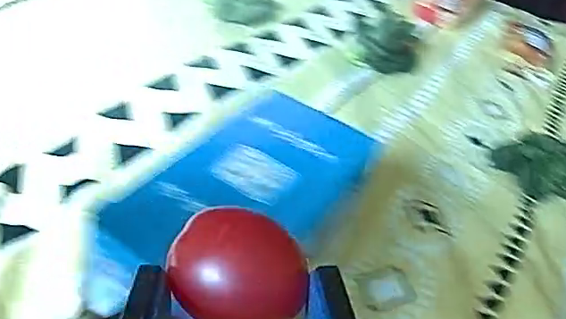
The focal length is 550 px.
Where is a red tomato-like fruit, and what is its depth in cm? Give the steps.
Location: (236, 270)
Opposite edges: (166, 271), (306, 271)
Apparent size = 306 - 166 = 140 px
Physical size: about 3.0 cm
Distance = focal length * physical size / apparent size = 550 * 3.0 / 140 = 11.8 cm
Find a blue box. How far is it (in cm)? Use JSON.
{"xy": [285, 161], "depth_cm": 30.1}
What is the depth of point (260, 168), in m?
0.293
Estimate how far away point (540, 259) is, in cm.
44.5
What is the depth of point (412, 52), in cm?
75.9
